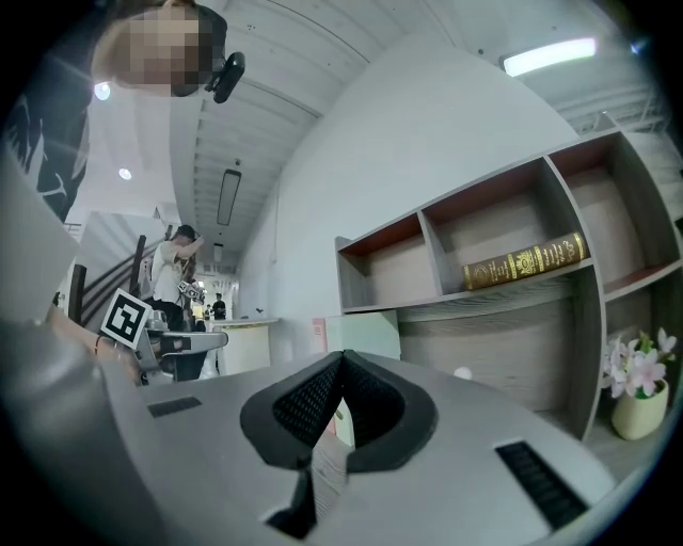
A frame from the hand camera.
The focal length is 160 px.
(1) What distance is the surface at (318, 141) from the camera at?
1: 1808 mm 2: 723 mm 3: 1143 mm 4: 2860 mm
Solution: 3: 1143 mm
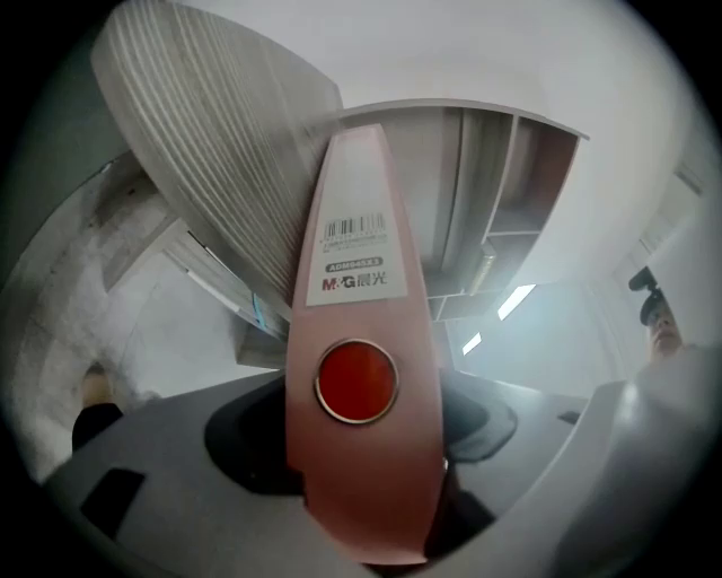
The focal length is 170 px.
(2) What distance is the surface at (410, 335) from the camera at?
1: 171 mm 2: 82 mm 3: 358 mm 4: 749 mm
Solution: 2: 82 mm
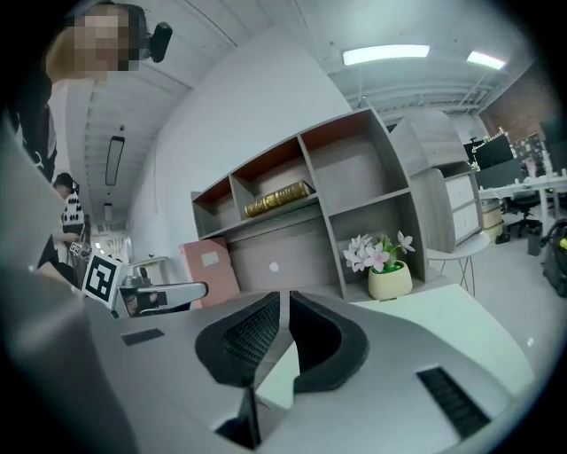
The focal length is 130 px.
(3) What distance is the surface at (170, 252) from the camera at?
1: 1120 mm 2: 2311 mm 3: 1609 mm 4: 780 mm
Solution: 1: 1120 mm
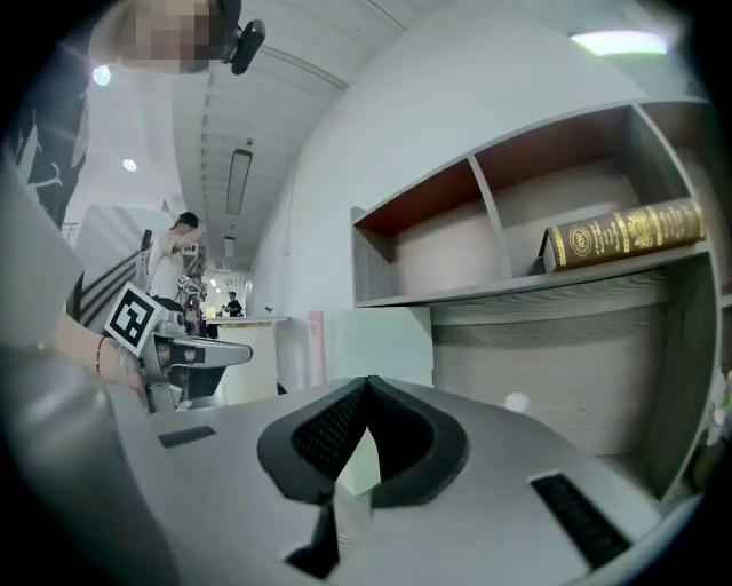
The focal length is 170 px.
(4) What distance is the surface at (484, 197) from the camera at?
1: 51 mm 2: 395 mm 3: 200 mm 4: 101 mm
Solution: 3: 200 mm
